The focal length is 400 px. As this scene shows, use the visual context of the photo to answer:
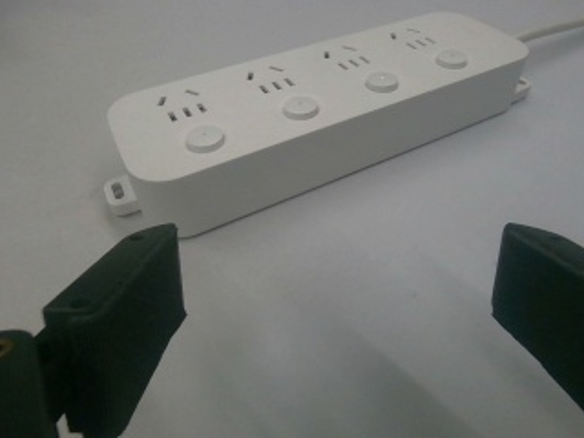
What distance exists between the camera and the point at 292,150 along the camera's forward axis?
0.155 m

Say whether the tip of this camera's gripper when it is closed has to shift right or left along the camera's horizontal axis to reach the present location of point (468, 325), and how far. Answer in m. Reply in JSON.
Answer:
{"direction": "right", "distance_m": 0.050}

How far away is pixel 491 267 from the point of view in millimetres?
149

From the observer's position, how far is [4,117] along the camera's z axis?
22.1 cm

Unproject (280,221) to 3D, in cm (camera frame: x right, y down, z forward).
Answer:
(-0.5, 0.1, 16.5)

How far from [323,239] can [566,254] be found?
9.2 cm

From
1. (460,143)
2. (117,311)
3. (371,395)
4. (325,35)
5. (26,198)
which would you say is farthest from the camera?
(325,35)

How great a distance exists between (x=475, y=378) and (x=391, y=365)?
0.026 metres

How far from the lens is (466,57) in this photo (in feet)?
0.616

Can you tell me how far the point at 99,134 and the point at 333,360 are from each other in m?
0.168

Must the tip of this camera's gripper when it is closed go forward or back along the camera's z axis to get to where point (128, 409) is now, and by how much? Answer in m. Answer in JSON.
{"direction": "back", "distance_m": 0.043}

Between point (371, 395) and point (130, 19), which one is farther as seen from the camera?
point (130, 19)

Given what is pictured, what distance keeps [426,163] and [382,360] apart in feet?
0.334

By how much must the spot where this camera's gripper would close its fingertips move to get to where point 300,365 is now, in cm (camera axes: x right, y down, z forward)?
(-0.7, 4.0, 1.2)

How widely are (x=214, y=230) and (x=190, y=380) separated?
6.1 cm

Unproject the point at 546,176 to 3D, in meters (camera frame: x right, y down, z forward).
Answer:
(0.118, -0.020, 0.182)

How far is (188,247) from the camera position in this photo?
15.7cm

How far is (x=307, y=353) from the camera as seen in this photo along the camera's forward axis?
0.419 feet

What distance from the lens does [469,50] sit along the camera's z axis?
19.8cm

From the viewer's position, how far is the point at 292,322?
13.5cm

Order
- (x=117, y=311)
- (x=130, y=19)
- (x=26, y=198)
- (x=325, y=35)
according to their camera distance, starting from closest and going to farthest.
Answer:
(x=117, y=311) < (x=26, y=198) < (x=325, y=35) < (x=130, y=19)

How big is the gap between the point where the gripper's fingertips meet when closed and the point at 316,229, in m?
0.050

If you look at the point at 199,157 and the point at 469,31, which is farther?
the point at 469,31

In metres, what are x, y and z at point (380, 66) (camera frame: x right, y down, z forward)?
(0.042, -0.072, 0.187)

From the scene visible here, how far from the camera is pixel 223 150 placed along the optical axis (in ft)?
0.483

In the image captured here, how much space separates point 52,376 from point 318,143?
124 millimetres

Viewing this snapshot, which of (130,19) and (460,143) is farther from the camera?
(130,19)
